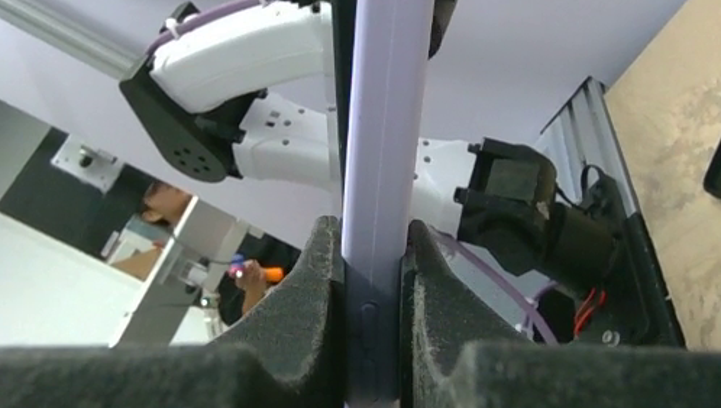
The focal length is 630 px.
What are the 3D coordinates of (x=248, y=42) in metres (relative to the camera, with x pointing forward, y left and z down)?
(0.419, 0.075, -0.109)

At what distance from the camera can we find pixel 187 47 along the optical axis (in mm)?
452

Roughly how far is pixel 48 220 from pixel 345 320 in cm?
129.1

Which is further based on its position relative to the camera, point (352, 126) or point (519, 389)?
point (352, 126)

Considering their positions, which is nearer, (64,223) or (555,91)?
(555,91)

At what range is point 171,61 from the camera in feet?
1.50

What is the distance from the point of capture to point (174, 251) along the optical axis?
1324 millimetres

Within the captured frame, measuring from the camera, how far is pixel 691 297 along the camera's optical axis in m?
0.44

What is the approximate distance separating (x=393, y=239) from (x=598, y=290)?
1.525ft

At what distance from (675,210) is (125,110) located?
875mm

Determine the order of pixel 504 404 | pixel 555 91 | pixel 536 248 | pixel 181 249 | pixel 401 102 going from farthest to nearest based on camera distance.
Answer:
pixel 181 249
pixel 555 91
pixel 536 248
pixel 401 102
pixel 504 404

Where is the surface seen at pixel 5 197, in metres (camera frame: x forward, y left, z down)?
(1.211, 0.673, -0.014)

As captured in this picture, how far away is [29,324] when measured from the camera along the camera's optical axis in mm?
2755

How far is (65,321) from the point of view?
281.9cm

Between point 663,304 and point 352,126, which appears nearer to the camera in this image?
point 352,126

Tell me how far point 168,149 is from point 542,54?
448mm

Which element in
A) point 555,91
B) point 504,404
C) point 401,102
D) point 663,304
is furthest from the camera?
point 555,91

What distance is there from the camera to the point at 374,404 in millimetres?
112

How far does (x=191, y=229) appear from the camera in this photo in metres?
1.34

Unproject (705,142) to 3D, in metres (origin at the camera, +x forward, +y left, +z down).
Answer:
(0.500, -0.283, -0.050)

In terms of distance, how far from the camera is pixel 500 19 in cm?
71.5

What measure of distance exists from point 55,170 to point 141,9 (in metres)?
0.58

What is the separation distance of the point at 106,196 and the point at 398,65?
1280 mm
